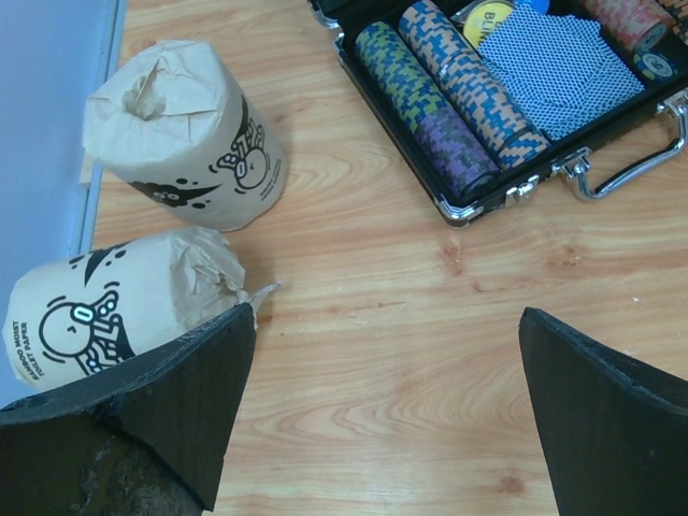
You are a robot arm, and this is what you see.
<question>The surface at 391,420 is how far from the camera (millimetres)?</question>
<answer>338mm.</answer>
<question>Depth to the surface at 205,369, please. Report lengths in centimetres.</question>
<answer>11.1cm.</answer>
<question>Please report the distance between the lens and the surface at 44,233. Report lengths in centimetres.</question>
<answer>48.1cm.</answer>
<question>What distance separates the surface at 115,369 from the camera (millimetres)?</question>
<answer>95mm.</answer>
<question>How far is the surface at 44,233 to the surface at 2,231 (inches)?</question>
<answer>1.7in.</answer>
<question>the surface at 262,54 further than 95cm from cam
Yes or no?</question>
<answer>No.</answer>
